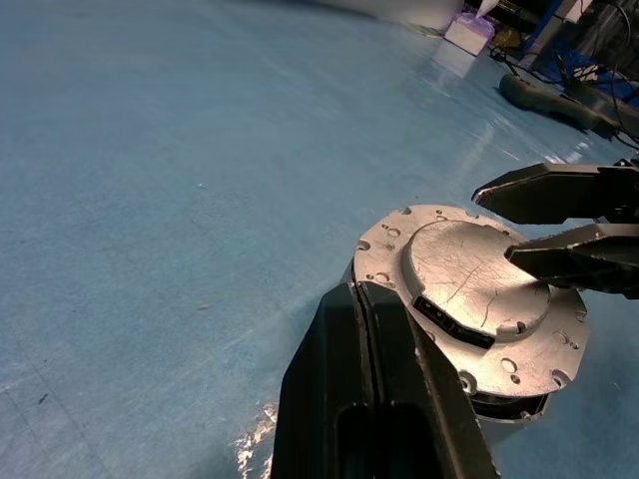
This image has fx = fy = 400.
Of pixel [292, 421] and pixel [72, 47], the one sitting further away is pixel [72, 47].
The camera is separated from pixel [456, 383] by 67 millimeters.
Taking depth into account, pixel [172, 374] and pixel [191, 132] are 155 millimeters apart.
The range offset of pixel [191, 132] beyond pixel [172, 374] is 101 millimeters.
